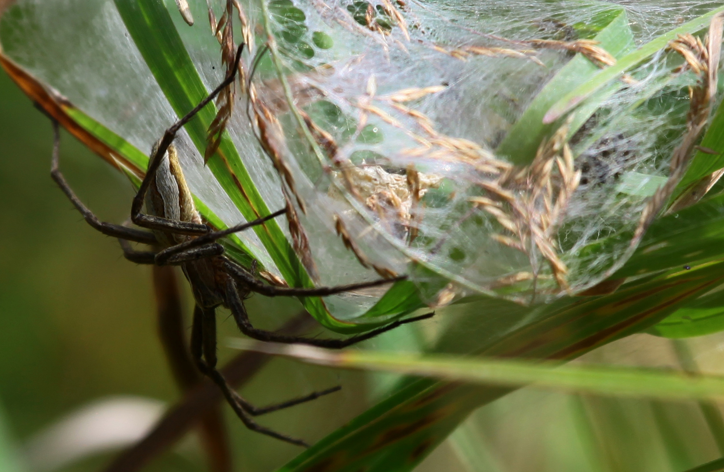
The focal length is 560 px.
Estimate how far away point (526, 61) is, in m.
0.036
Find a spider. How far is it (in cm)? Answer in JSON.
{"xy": [207, 264], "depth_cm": 4.7}
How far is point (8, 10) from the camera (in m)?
0.046
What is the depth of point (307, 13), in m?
0.037
